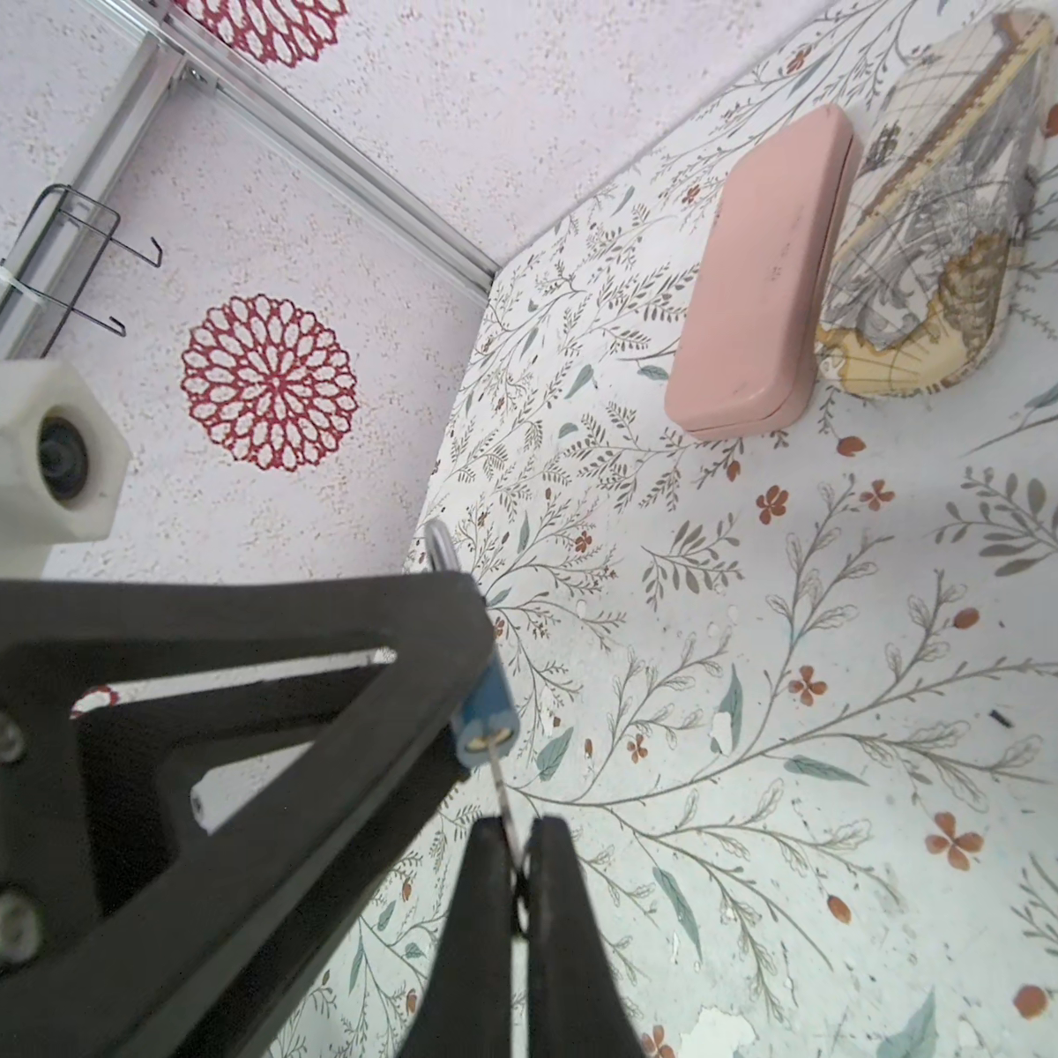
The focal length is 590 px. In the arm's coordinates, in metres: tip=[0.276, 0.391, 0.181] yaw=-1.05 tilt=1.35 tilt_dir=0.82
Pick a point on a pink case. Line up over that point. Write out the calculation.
Pink case: at (742, 376)
Spot straight below the gripper: (516, 852)
Gap right in the picture ~ 0.016 m
Gap up in the picture ~ 0.202 m
Picture right, in the arm's axes = (cos(yaw), sin(yaw)) = (cos(-1.05), sin(-1.05)) = (0.498, -0.867)
Picture up, in the arm's axes = (-sin(yaw), cos(yaw)) = (0.867, 0.498)
Move = gap right * picture right + gap up * picture up = 0.016 * (0.498, -0.867) + 0.202 * (0.867, 0.498) = (0.183, 0.087) m
Goal = tip + move = (0.276, 0.391) + (0.183, 0.087) = (0.459, 0.478) m
Length of the move = sqrt(0.183**2 + 0.087**2) = 0.203 m
Lined up already (within 0.02 m)? 0.203 >= 0.02, so no
